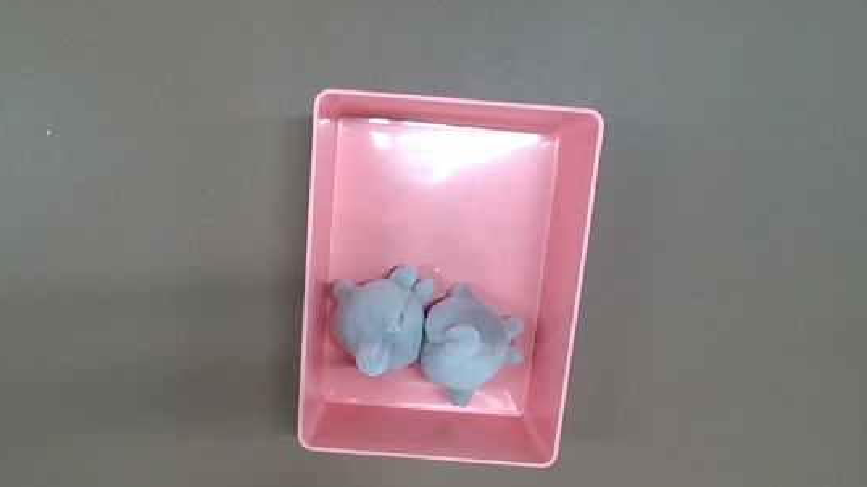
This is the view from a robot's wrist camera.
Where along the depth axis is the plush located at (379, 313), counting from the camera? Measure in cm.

The z-distance from the camera to the plush located at (379, 313) is 58.8 cm.

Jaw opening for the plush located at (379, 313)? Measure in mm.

The true width of the plush located at (379, 313) is 91 mm.

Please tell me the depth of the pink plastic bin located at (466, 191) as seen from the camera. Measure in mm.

Looking through the camera, the pink plastic bin located at (466, 191) is about 622 mm away.

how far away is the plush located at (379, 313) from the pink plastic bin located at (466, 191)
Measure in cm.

Going straight from the pink plastic bin located at (466, 191) to the plush located at (379, 313) covers 15.3 cm.

